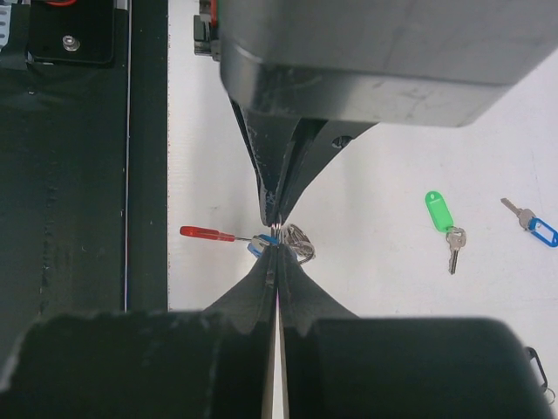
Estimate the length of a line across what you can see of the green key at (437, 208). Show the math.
Actual size ≈ 4.8 cm
Edge pixels: (430, 191), (447, 231)
Apparent size = √((447 − 430)² + (231 − 191)²) = 43 px
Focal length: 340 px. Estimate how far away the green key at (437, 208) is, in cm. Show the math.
Depth = focal length × actual size ÷ apparent size = 340 × 4.8 ÷ 43 = 38.0 cm
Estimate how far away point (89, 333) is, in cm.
3.3
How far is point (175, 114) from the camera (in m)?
0.331
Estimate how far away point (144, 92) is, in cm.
32.8
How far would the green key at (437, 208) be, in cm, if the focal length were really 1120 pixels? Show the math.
Depth = focal length × actual size ÷ apparent size = 1120 × 4.8 ÷ 43 = 125.0 cm
